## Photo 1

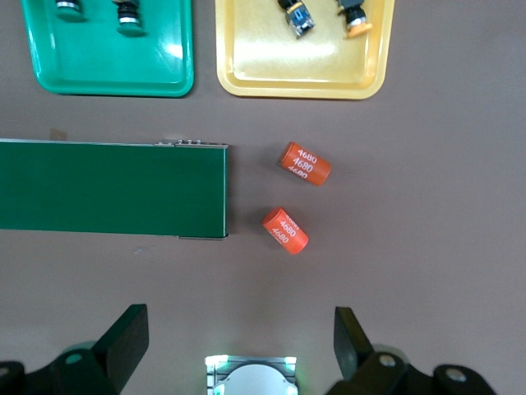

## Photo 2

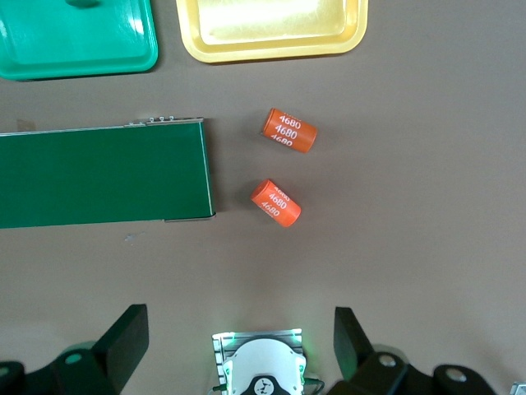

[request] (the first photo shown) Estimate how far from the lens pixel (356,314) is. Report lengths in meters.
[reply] 0.67 meters.
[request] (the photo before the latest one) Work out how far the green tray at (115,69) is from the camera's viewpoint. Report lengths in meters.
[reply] 0.52 meters.
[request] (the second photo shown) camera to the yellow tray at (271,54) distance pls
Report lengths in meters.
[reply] 0.47 meters.
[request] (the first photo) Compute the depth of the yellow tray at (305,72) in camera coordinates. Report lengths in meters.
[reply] 0.52 meters.
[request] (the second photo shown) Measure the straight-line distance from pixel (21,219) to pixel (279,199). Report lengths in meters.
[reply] 0.42 meters.
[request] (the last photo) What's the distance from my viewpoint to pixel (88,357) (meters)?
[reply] 0.11 meters.
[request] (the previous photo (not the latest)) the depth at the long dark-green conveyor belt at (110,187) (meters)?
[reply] 0.51 meters.
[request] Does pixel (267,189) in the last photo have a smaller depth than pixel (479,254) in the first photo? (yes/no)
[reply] Yes.
